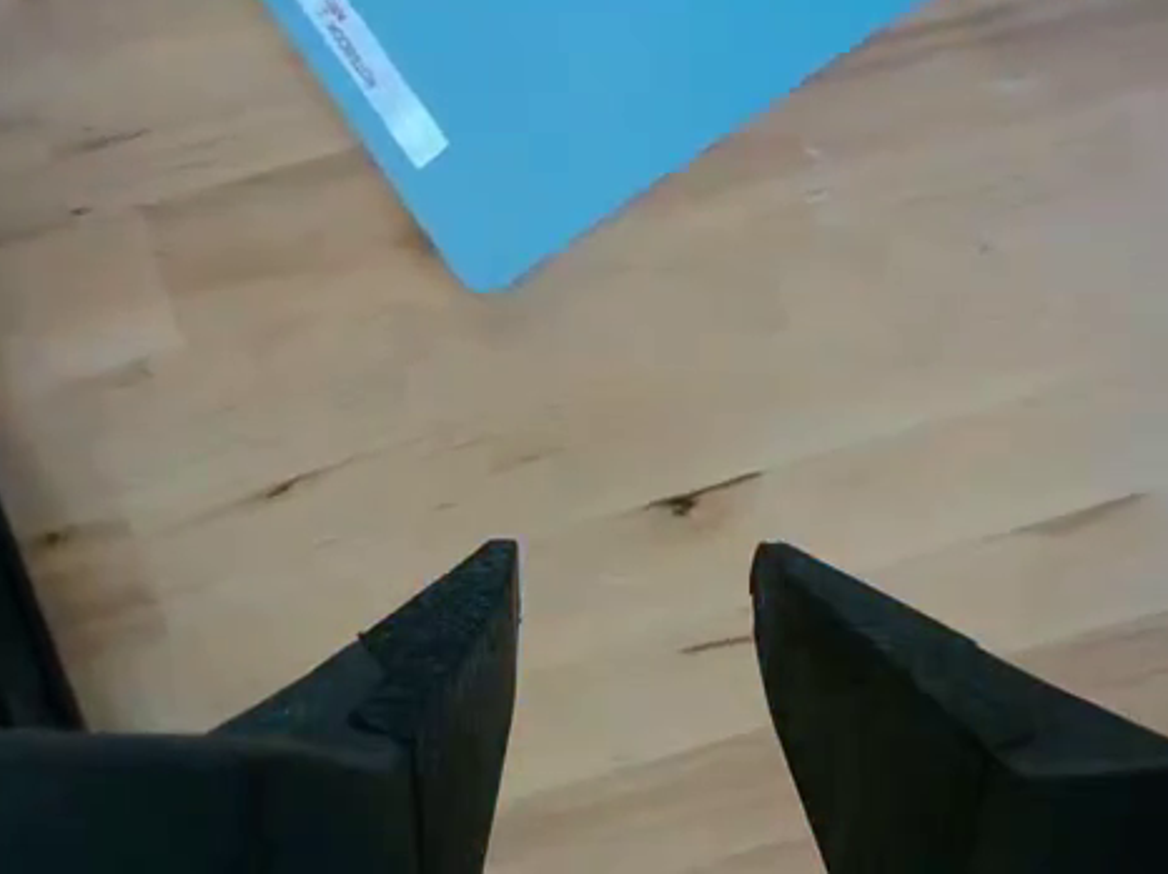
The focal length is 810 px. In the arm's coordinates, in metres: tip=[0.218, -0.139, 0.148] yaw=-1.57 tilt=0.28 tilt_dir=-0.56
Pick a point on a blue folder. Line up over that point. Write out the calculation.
Blue folder: at (602, 73)
Spot straight below the gripper: (498, 438)
Offset right in the image ≈ 0.031 m
Offset up in the image ≈ 0.111 m
Image right, in the arm's axes = (cos(yaw), sin(yaw)) = (cos(-1.57), sin(-1.57)) = (0.001, -1.000)
Image up, in the arm's axes = (-sin(yaw), cos(yaw)) = (1.000, 0.001)
Move = offset right × image right + offset up × image up = 0.031 × (0.001, -1.000) + 0.111 × (1.000, 0.001) = (0.111, -0.031) m
New position = tip + move = (0.218, -0.139) + (0.111, -0.031) = (0.329, -0.170) m
Length of the move = √(0.111² + (-0.031)²) = 0.115 m
Lined up before the move (within 0.02 m)? 0.115 ≥ 0.02, so no
